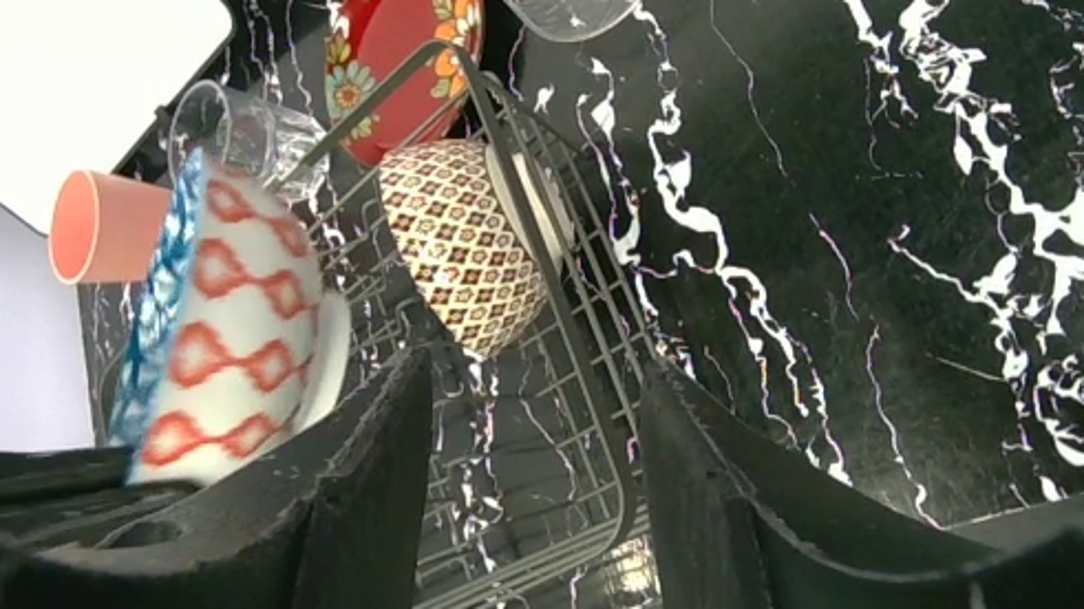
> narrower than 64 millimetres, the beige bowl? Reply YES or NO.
YES
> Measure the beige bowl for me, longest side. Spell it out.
one hundred four millimetres
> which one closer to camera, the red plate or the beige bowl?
the beige bowl
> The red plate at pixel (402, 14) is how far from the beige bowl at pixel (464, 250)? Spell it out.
two hundred seventy-six millimetres
